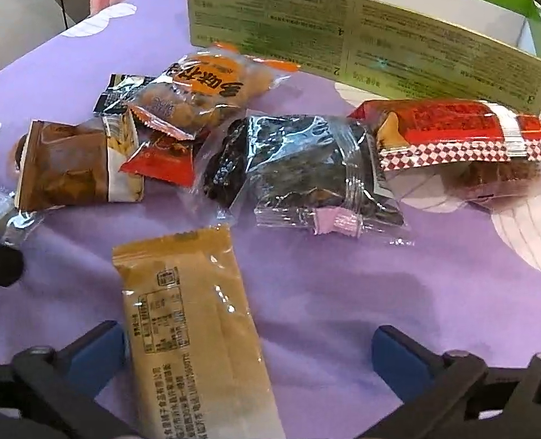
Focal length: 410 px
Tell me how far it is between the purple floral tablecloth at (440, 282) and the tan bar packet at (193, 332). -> about 4.3 inches
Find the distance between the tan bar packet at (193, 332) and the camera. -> about 5.6 inches
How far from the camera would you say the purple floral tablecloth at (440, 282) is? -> about 6.9 inches
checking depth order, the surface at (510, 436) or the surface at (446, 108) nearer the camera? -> the surface at (510, 436)
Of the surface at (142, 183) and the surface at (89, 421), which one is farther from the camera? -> the surface at (142, 183)
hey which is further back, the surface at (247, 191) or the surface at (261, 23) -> the surface at (261, 23)
